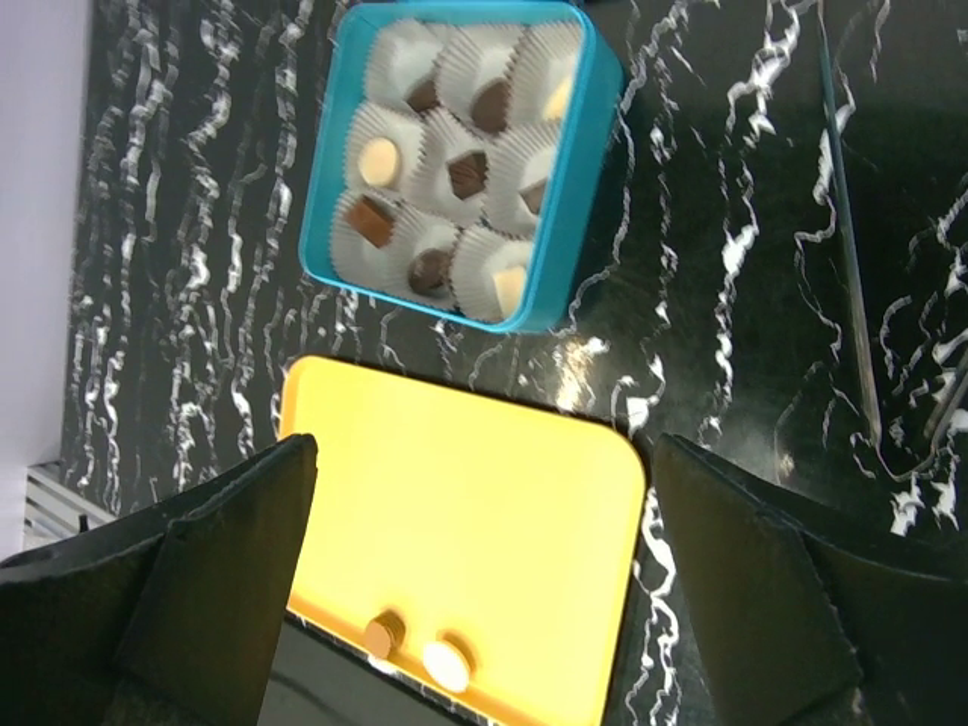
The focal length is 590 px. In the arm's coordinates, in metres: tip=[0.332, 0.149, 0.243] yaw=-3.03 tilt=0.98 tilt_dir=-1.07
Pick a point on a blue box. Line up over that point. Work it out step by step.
Blue box: at (586, 127)
Going straight down, the gripper lands at: (681, 403)
Offset right in the image ≈ -0.042 m
Offset up in the image ≈ 0.158 m
Image right, in the arm's axes = (cos(yaw), sin(yaw)) = (cos(-3.03), sin(-3.03)) = (-0.994, -0.111)
Image up, in the arm's axes = (-sin(yaw), cos(yaw)) = (0.111, -0.994)
Move = offset right × image right + offset up × image up = -0.042 × (-0.994, -0.111) + 0.158 × (0.111, -0.994) = (0.059, -0.152) m
Goal = tip + move = (0.332, 0.149) + (0.059, -0.152) = (0.391, -0.003) m
Length of the move = √(0.059² + (-0.152)²) = 0.163 m
Lined up before the move (within 0.02 m)? 0.163 ≥ 0.02, so no
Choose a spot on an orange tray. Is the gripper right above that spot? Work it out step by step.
Orange tray: at (472, 515)
Going straight down, the gripper lands at: (681, 403)
Offset right in the image ≈ -0.145 m
Offset up in the image ≈ -0.081 m
Image right, in the arm's axes = (cos(yaw), sin(yaw)) = (cos(-3.03), sin(-3.03)) = (-0.994, -0.111)
Image up, in the arm's axes = (-sin(yaw), cos(yaw)) = (0.111, -0.994)
Move = offset right × image right + offset up × image up = -0.145 × (-0.994, -0.111) + (-0.081) × (0.111, -0.994) = (0.135, 0.097) m
Goal = tip + move = (0.332, 0.149) + (0.135, 0.097) = (0.467, 0.246) m
Length of the move = √(0.135² + 0.097²) = 0.166 m
Lined up (within 0.02 m)? 0.166 ≥ 0.02, so no
